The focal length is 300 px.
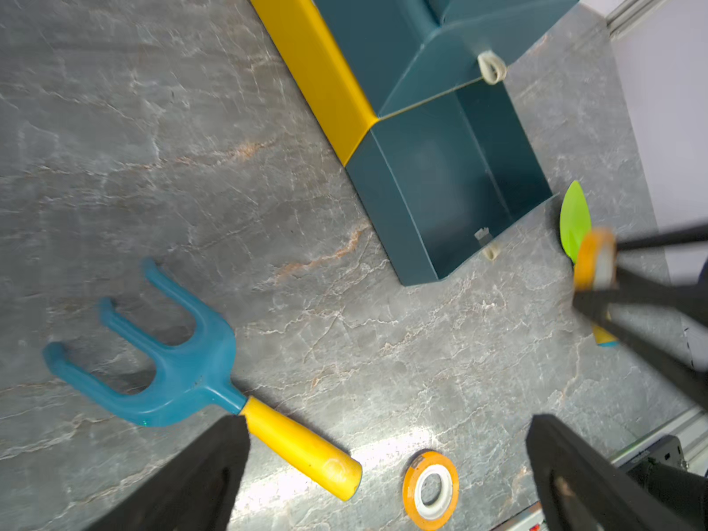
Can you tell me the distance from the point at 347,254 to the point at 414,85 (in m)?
0.138

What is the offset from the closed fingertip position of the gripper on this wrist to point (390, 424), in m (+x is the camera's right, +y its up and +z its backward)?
(0.023, -0.081, -0.165)

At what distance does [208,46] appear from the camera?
0.262 m

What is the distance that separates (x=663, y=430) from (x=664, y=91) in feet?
1.921

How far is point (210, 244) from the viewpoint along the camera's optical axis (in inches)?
9.36

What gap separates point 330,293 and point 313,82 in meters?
0.166

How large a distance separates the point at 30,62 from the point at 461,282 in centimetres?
37.3

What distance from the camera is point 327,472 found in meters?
0.216

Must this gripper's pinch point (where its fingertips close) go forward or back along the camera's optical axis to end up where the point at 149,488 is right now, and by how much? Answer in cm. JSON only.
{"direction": "back", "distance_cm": 2.3}

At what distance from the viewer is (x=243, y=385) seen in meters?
0.230

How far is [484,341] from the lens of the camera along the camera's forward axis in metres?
0.309

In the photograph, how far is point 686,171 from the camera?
19.93 inches

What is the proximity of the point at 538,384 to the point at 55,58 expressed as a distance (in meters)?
0.504

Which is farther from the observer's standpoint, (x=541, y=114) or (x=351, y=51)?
(x=541, y=114)

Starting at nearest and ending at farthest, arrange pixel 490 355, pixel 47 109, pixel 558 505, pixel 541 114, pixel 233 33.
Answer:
pixel 558 505 → pixel 47 109 → pixel 233 33 → pixel 490 355 → pixel 541 114

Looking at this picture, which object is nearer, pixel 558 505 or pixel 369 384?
pixel 558 505

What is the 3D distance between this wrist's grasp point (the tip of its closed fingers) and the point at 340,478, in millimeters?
155

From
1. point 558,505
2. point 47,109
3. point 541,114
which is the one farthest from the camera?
point 541,114

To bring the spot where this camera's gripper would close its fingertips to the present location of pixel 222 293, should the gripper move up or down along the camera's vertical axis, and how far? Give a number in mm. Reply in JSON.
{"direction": "up", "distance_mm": 30}

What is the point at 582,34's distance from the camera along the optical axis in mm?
510

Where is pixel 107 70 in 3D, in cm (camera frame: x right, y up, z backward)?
(-17.8, 13.4, -23.5)

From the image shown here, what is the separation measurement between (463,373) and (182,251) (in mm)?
269

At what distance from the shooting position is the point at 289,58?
0.263 meters

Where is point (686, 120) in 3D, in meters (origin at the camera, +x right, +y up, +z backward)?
(0.630, 0.257, -0.500)

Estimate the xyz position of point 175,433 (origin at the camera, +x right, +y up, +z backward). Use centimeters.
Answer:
(-11.8, -10.4, -21.2)

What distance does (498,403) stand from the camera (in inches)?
11.90
